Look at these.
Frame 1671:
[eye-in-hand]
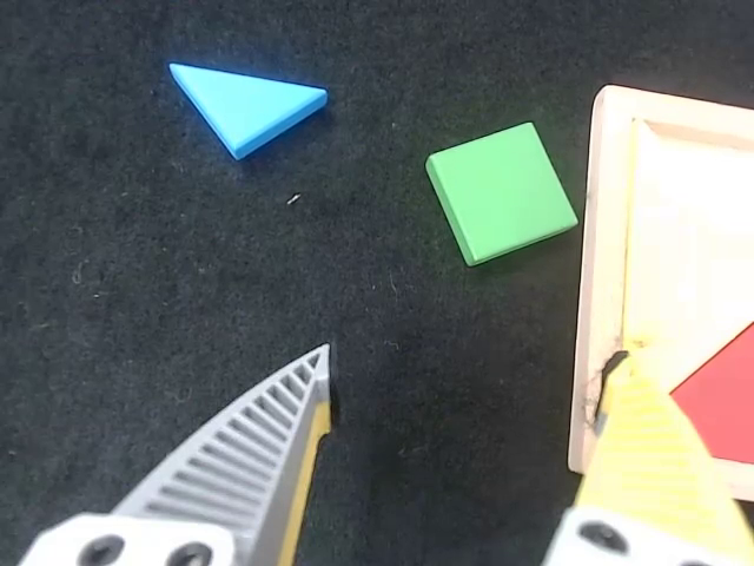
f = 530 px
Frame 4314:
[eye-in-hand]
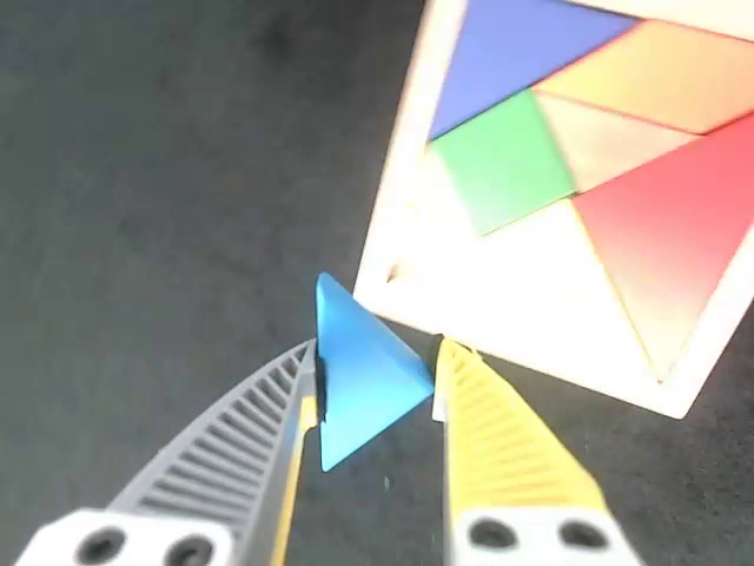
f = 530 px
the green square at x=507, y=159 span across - 3 centimetres
